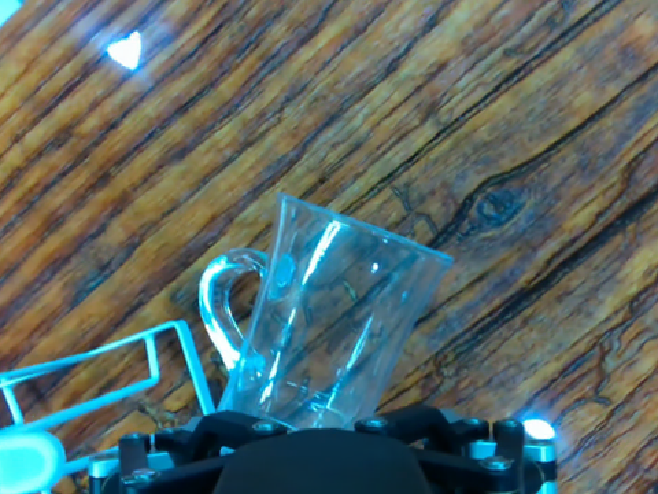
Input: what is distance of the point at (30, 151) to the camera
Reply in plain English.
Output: Around 14.7 in.
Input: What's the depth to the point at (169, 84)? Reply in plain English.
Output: Approximately 14.4 in.
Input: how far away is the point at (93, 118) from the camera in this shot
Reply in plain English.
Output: Depth: 14.5 in.
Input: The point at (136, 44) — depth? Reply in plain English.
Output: Roughly 14.5 in from the viewpoint.
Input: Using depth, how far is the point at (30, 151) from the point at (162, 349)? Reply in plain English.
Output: My estimate is 5.7 in.
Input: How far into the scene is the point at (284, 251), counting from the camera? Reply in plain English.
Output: 12.6 in, roughly.
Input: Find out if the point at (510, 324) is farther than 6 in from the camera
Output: Yes
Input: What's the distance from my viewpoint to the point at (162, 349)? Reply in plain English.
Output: 14.1 in, roughly.
